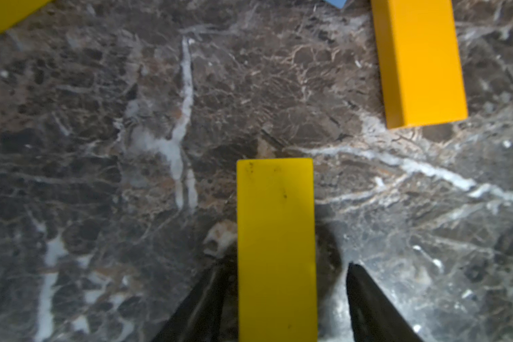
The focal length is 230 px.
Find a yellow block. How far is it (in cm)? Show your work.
Location: (277, 279)
Edge pixels: (237, 257), (314, 256)
Apparent size = sqrt((314 - 237)^2 + (257 - 256)^2) = 77 px
True size ≈ 3.0 cm
Depth = focal length * true size / apparent size = 230 * 3.0 / 77 = 9.0 cm
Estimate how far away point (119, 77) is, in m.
0.098
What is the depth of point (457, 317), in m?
0.107
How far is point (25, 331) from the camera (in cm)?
8.9
